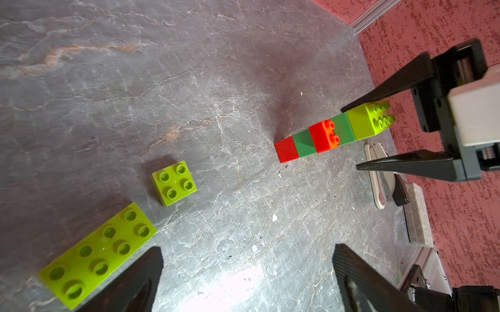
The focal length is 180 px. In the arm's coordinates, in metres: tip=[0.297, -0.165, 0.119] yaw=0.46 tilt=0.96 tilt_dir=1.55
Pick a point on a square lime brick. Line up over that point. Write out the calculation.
Square lime brick: pixel (172, 180)
Where the gripper would land: (190, 238)
Error right in the image ≈ -0.027 m
Error up in the image ≈ 0.050 m
Image right, in the arm's axes = (cos(yaw), sin(yaw)) = (cos(0.46), sin(0.46)) = (0.896, 0.444)
Image up, in the arm's axes = (-sin(yaw), cos(yaw)) = (-0.444, 0.896)
Move = error right × image right + error up × image up = -0.027 × (0.896, 0.444) + 0.050 × (-0.444, 0.896) = (-0.046, 0.033) m
Goal = tip + move = (0.297, -0.165) + (-0.046, 0.033) = (0.251, -0.132) m
Length of the move = √((-0.046)² + 0.033²) = 0.057 m
Lined up to begin with (within 0.02 m)? 0.057 ≥ 0.02, so no
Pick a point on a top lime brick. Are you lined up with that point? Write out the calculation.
Top lime brick: pixel (368, 119)
Where the gripper would land: (190, 238)
Error right in the image ≈ 0.127 m
Error up in the image ≈ 0.105 m
Image right, in the arm's axes = (cos(yaw), sin(yaw)) = (cos(0.46), sin(0.46)) = (0.896, 0.444)
Image up, in the arm's axes = (-sin(yaw), cos(yaw)) = (-0.444, 0.896)
Move = error right × image right + error up × image up = 0.127 × (0.896, 0.444) + 0.105 × (-0.444, 0.896) = (0.067, 0.150) m
Goal = tip + move = (0.297, -0.165) + (0.067, 0.150) = (0.364, -0.015) m
Length of the move = √(0.067² + 0.150²) = 0.164 m
Lined up (within 0.02 m)? 0.164 ≥ 0.02, so no
